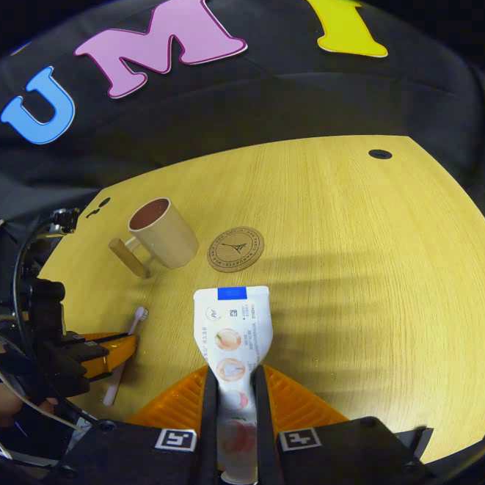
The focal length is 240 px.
Operator: What's the coaster near column 235, row 249's width? Say it as you would aloud.
Robot: nine centimetres
Operator: I need the actual distance from the cup near column 163, row 231 to the coaster near column 235, row 249, not the on-screen one. Say it as you would aloud.
Robot: twelve centimetres
Operator: What's the distance between the toothbrush near column 115, row 384 and the toothpaste near column 233, row 334? Say it as you would aloud.
Robot: twenty-seven centimetres
